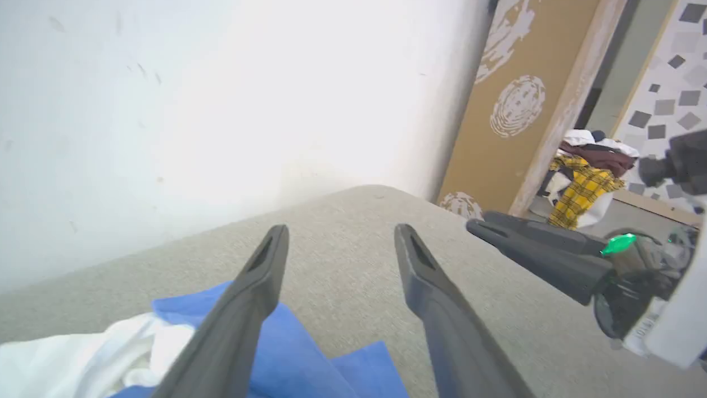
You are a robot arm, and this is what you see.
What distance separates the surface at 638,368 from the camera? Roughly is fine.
26 cm.
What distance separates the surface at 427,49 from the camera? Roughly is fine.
68 cm.
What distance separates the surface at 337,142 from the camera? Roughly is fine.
63 cm.
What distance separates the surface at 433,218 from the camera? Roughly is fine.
50 cm.
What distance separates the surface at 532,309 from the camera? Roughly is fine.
32 cm.
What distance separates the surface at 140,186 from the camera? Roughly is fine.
41 cm.
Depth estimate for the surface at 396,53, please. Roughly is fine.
62 cm.
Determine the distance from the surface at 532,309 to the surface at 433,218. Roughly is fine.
21 cm.
